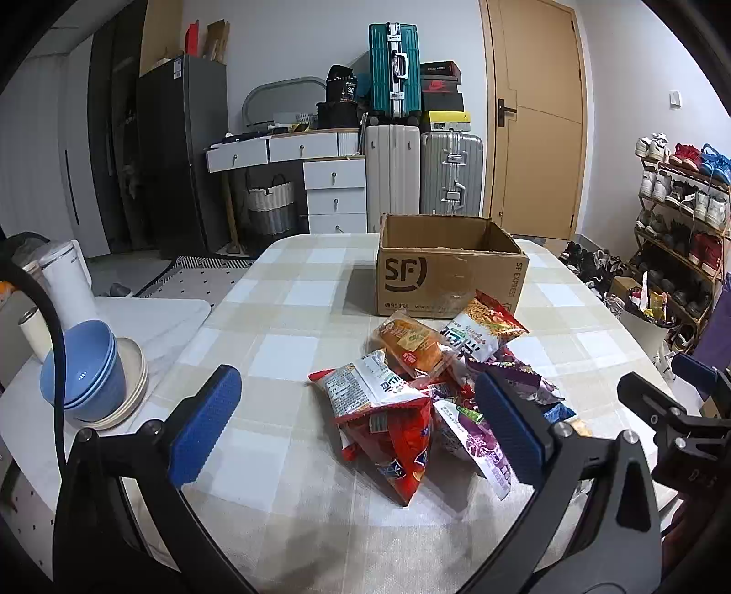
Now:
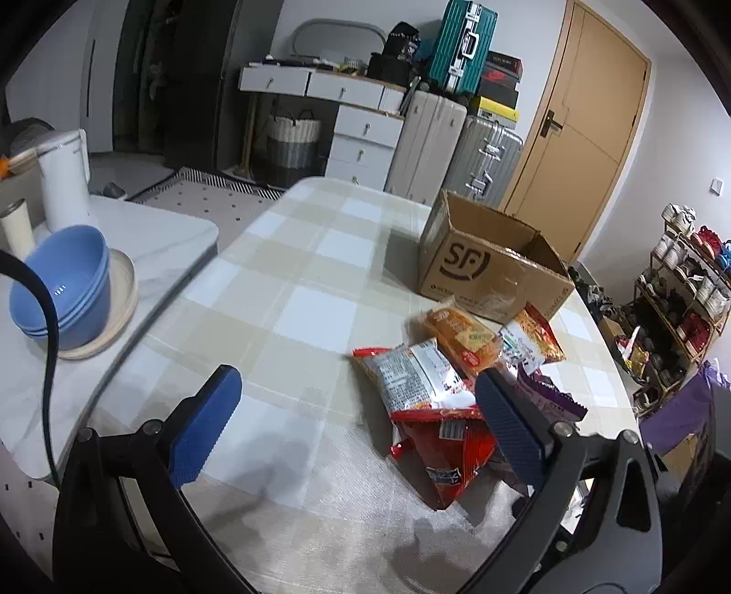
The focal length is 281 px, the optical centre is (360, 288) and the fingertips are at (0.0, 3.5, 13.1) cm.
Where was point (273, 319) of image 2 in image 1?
[248, 365]
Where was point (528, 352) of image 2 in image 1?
[477, 337]
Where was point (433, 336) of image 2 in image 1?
[380, 348]
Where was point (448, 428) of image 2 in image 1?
[375, 422]
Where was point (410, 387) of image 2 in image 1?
[351, 394]
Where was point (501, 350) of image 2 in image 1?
[444, 343]
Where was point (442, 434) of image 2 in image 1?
[372, 429]
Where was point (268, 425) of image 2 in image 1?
[245, 447]
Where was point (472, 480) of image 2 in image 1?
[425, 473]
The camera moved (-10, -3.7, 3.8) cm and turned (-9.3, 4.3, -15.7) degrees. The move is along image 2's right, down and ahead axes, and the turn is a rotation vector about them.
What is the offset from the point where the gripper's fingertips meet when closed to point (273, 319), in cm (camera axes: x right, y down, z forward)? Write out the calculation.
In image 1: (248, 365)
Lens distortion: too large to triangulate
Depth ≈ 33.0 cm
Right of the camera ≈ -10.6 cm
Down from the camera ≈ 3.8 cm
From the fingertips = (right, down, depth) - fingertips = (-10.6, 3.8, 33.0) - (0.0, 3.5, 13.1) = (-10.6, 0.3, 19.9) cm
Would closing now pinch that exact spot? no
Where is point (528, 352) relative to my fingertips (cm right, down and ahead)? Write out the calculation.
In image 1: (477, 337)
Lens distortion: too large to triangulate
Depth ≈ 29.0 cm
Right of the camera ≈ 20.4 cm
Down from the camera ≈ 7.9 cm
From the fingertips = (right, down, depth) - fingertips = (20.4, 7.9, 29.0) - (0.0, 3.5, 13.1) = (20.4, 4.4, 15.9) cm
Would closing now pinch that exact spot? no
